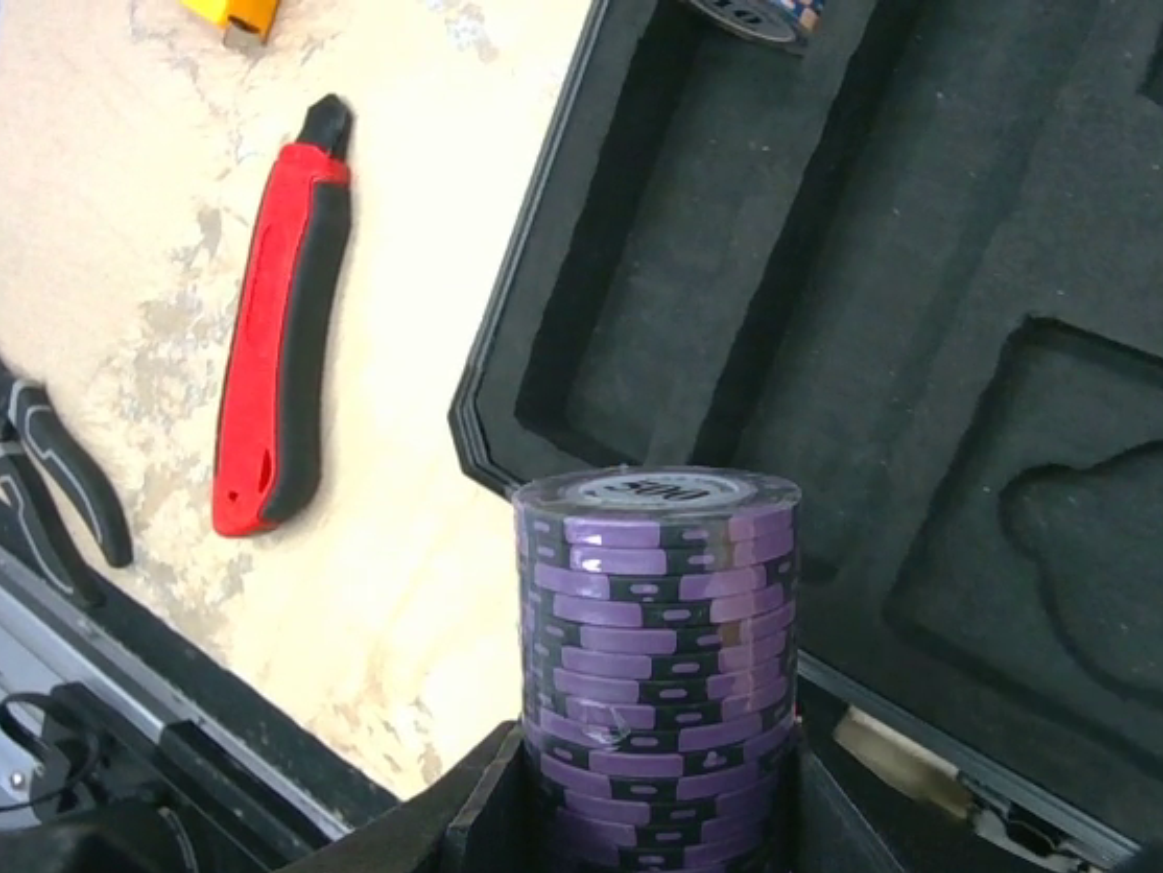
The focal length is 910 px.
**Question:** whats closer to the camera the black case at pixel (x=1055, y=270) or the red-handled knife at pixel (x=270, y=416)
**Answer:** The black case, it seems.

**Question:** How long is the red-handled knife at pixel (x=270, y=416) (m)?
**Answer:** That's around 0.151 m.

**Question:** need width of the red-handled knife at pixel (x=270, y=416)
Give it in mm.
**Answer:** 32 mm wide.

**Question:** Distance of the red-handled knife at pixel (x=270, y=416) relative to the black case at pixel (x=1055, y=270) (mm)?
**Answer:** They're about 262 mm apart.

